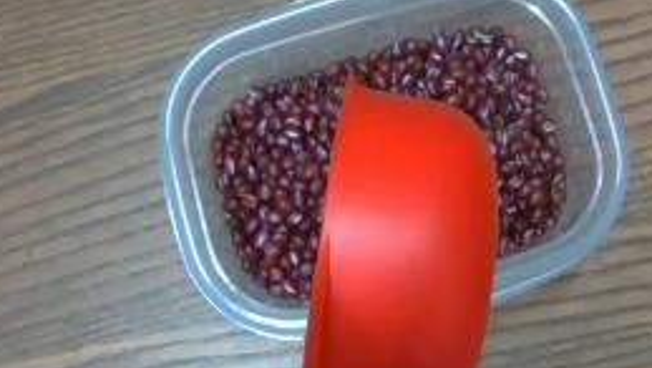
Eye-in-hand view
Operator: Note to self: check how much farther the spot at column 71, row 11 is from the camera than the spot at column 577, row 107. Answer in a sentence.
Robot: The camera's distance to the spot at column 71, row 11 is greater than its distance to the spot at column 577, row 107 by 8.9 cm.
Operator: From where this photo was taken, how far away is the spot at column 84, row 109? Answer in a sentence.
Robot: In camera coordinates, the spot at column 84, row 109 has a depth of 37.2 cm.
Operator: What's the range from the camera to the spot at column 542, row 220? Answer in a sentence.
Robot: Seen from the camera, the spot at column 542, row 220 lies at a depth of 31.2 cm.
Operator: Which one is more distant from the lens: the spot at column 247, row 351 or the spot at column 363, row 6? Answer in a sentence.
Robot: For the spot at column 247, row 351 versus the spot at column 363, row 6, the deeper object is the spot at column 247, row 351.
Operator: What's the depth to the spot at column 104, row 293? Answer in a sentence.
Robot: The spot at column 104, row 293 has a depth from the camera of 35.6 cm.
